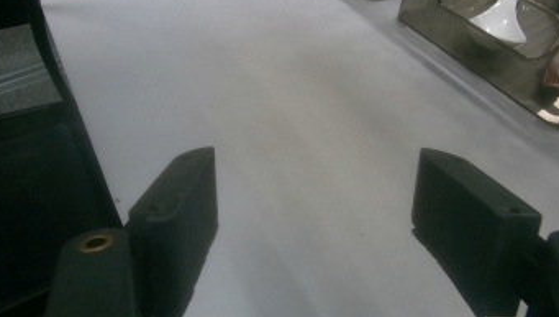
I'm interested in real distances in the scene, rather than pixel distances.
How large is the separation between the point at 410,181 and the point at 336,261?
0.066 m

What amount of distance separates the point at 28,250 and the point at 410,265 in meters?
0.223

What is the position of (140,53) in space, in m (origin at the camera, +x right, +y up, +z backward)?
(-0.103, 0.078, -0.262)

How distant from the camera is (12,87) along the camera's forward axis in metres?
1.124

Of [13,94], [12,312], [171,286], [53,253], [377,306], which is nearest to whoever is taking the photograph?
[171,286]

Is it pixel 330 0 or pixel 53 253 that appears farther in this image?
pixel 330 0

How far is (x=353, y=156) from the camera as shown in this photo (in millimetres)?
211

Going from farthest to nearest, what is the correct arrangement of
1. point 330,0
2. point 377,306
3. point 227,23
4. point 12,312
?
point 330,0, point 227,23, point 12,312, point 377,306

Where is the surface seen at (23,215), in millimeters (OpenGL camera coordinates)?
(-169, -38, -237)

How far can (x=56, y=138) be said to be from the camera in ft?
0.984

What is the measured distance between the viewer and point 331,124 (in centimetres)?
22.7

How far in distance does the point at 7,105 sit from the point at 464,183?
1.335m

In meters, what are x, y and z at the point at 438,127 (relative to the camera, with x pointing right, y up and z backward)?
(0.102, 0.020, -0.226)

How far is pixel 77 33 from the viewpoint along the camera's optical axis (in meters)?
0.275

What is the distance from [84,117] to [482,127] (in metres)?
0.255

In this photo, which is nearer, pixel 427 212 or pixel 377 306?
pixel 427 212

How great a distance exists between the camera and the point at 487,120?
230mm

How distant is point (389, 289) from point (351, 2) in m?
0.245

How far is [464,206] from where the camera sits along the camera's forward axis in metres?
0.078

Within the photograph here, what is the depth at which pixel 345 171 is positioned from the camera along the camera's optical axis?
0.206 metres

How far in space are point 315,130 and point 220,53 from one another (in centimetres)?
10.0

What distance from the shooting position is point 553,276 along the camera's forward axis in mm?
60

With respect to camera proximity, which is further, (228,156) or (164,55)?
(164,55)
